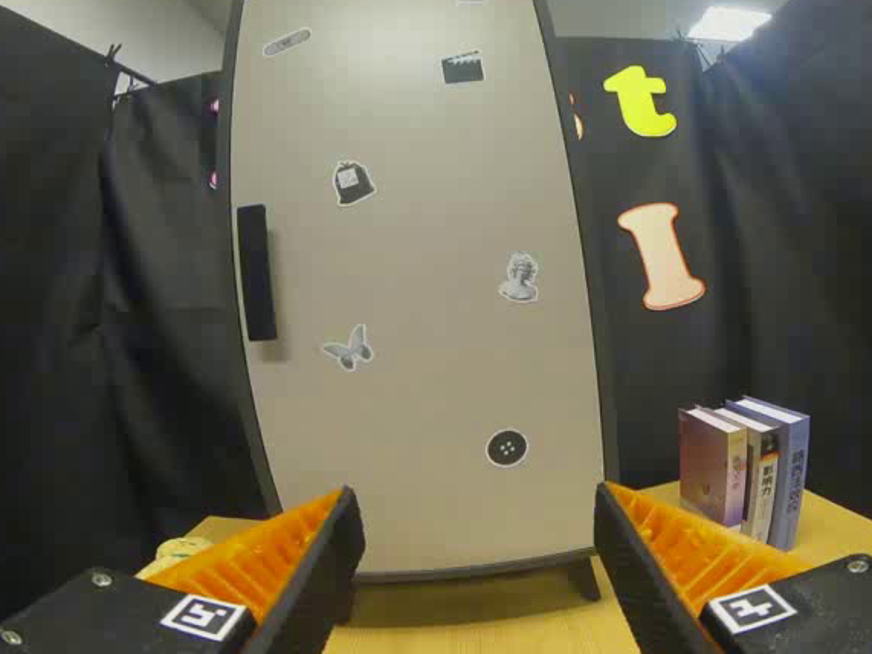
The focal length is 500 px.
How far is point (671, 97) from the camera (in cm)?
122.5
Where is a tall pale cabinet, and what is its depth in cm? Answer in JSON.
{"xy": [419, 278], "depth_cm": 45.5}
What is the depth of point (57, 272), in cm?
95.3
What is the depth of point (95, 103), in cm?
113.4
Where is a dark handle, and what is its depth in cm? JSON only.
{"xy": [255, 274], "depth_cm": 43.5}
